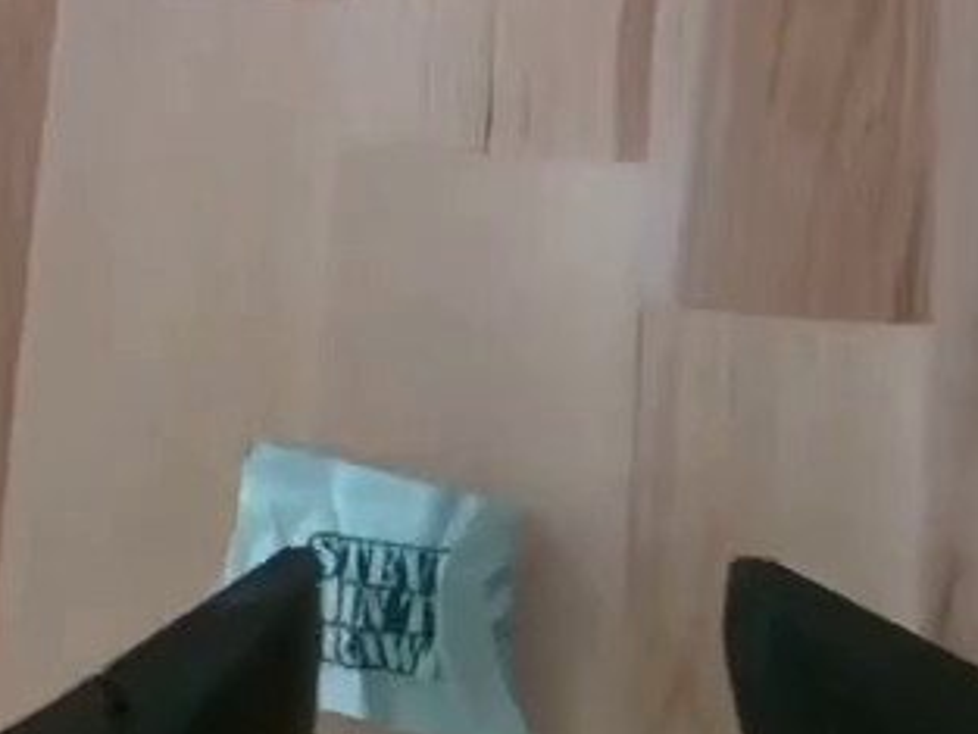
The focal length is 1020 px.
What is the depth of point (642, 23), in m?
0.15
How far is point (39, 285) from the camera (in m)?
0.15
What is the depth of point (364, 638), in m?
0.14
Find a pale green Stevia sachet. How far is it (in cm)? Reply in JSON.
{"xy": [410, 538], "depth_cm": 14.1}
